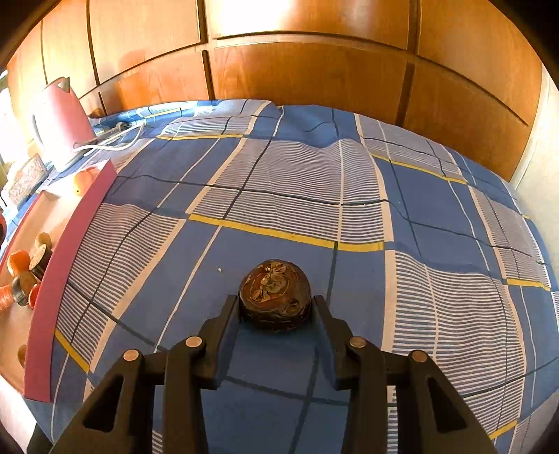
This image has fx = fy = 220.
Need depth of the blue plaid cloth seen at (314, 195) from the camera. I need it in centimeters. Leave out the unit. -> 19.4
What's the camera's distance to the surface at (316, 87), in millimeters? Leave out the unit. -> 318
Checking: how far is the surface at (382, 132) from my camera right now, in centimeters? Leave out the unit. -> 27.2
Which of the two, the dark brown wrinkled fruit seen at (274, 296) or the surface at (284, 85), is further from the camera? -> surface at (284, 85)
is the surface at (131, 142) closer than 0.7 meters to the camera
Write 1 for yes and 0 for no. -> 1
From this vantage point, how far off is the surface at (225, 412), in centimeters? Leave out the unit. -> 8.4
